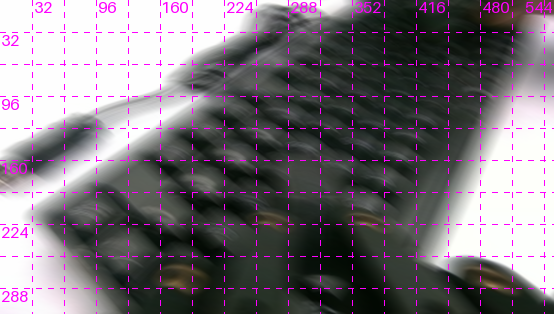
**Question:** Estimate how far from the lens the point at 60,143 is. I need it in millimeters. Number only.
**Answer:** 129

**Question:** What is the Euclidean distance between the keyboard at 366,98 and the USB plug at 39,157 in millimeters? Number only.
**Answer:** 166

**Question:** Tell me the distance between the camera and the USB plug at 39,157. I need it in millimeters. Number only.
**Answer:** 124

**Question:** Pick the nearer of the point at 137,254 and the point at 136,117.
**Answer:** point at 137,254

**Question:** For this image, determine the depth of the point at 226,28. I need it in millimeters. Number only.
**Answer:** 215

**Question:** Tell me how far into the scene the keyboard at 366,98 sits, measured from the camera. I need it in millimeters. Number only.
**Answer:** 165

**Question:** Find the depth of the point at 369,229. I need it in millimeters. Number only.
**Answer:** 66

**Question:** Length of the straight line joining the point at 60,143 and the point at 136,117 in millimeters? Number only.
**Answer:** 38

